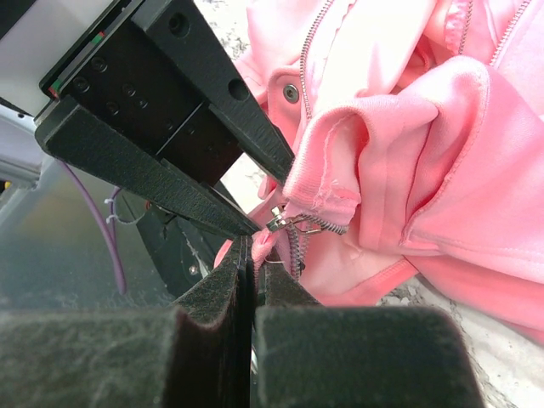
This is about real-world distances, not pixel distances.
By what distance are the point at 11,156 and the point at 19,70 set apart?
0.696 meters

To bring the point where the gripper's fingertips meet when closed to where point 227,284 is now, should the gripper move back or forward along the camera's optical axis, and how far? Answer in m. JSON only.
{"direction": "back", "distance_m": 0.055}

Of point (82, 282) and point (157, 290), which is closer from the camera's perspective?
point (157, 290)

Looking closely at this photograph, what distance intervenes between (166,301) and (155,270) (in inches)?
1.87

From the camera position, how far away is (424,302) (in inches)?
11.55

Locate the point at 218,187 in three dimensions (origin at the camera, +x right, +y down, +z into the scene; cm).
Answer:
(-7.6, -2.5, 44.7)

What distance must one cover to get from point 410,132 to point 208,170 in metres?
0.108

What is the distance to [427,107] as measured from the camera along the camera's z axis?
0.412 ft

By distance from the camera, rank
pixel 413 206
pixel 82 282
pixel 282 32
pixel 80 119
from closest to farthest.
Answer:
pixel 80 119 → pixel 413 206 → pixel 282 32 → pixel 82 282

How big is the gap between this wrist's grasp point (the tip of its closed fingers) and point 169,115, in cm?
7.4

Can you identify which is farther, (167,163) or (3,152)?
(3,152)

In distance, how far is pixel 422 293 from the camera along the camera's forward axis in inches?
11.65

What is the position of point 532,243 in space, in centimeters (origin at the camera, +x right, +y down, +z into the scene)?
(13.4, 1.9, 17.1)

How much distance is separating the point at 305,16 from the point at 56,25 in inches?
11.67

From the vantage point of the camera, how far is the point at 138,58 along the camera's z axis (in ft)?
0.423

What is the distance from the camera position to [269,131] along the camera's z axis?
0.474 feet

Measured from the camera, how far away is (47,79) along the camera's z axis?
0.400ft

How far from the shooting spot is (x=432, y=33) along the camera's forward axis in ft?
0.782

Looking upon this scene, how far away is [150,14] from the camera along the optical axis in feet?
0.376

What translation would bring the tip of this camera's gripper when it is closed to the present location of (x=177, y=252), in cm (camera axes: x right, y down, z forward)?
(-12.5, 4.2, 29.6)

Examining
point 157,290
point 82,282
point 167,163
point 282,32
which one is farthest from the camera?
point 82,282

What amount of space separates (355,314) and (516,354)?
0.302 metres

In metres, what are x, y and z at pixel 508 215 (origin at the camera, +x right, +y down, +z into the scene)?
(0.120, 0.005, 0.169)

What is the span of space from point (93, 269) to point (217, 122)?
0.452 m

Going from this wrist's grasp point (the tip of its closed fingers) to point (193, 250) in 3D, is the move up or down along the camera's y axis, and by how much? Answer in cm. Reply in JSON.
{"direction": "down", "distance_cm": 3.8}

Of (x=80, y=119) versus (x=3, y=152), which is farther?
(x=3, y=152)

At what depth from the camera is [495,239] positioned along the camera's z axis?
17.8 centimetres
